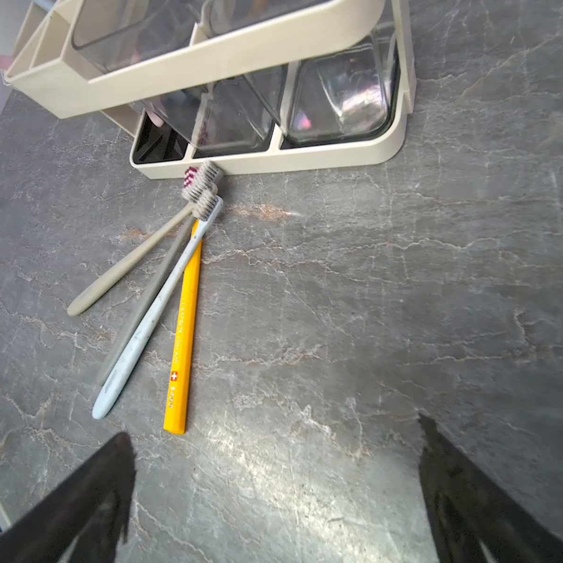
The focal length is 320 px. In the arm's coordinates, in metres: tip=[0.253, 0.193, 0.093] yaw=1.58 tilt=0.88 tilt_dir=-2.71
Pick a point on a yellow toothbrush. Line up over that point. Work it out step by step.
Yellow toothbrush: pixel (183, 331)
Where the gripper would land: (346, 424)
Offset right in the image ≈ -0.109 m
Offset up in the image ≈ 0.050 m
Image right, in the arm's axes = (cos(yaw), sin(yaw)) = (cos(1.58), sin(1.58)) = (-0.009, 1.000)
Image up, in the arm's axes = (-sin(yaw), cos(yaw)) = (-1.000, -0.009)
Move = offset right * image right + offset up * image up = -0.109 * (-0.009, 1.000) + 0.050 * (-1.000, -0.009) = (-0.049, -0.109) m
New position = tip + move = (0.253, 0.193) + (-0.049, -0.109) = (0.204, 0.084) m
Distance to move = sqrt((-0.049)^2 + (-0.109)^2) = 0.120 m
Lined up before moving (within 0.02 m)? 0.120 >= 0.02, so no
